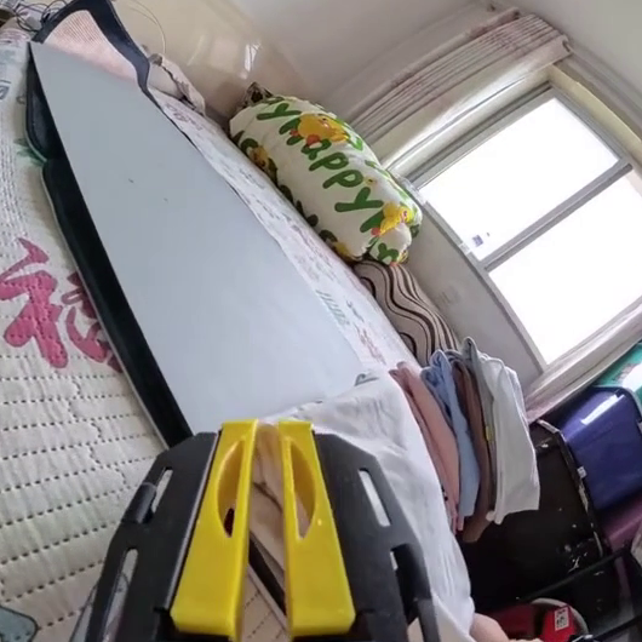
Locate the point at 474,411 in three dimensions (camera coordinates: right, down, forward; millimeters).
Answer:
(347, 182, 709)

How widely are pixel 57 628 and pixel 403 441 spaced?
294mm

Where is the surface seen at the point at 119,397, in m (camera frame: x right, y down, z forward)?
(-0.118, 0.040, 0.172)

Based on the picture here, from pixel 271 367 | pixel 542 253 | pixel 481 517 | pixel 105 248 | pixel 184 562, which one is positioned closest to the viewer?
pixel 184 562

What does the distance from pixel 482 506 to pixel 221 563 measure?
78.4cm

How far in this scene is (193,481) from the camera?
8.0cm

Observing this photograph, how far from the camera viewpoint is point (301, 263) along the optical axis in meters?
0.811

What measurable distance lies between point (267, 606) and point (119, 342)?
0.624 ft

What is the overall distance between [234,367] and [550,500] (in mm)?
1390

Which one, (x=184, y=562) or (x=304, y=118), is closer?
(x=184, y=562)

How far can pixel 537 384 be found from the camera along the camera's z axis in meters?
1.626

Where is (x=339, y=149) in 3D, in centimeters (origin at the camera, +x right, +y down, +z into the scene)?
(11.1, -85.0, 162.7)

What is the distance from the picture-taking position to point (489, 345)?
1838 mm

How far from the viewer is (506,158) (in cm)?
217.5

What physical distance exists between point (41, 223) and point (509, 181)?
2.625 m

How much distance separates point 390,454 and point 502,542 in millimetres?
1254

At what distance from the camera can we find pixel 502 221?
2.132 metres

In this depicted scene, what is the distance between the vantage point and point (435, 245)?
2024 millimetres

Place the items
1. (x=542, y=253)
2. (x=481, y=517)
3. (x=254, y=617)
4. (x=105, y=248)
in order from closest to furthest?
(x=254, y=617)
(x=105, y=248)
(x=481, y=517)
(x=542, y=253)

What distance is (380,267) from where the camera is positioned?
5.783 ft

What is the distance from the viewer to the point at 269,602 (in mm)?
145

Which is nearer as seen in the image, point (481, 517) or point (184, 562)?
point (184, 562)
